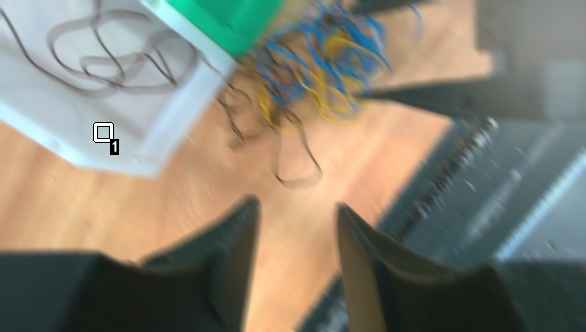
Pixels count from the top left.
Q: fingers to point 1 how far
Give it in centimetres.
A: 18.5
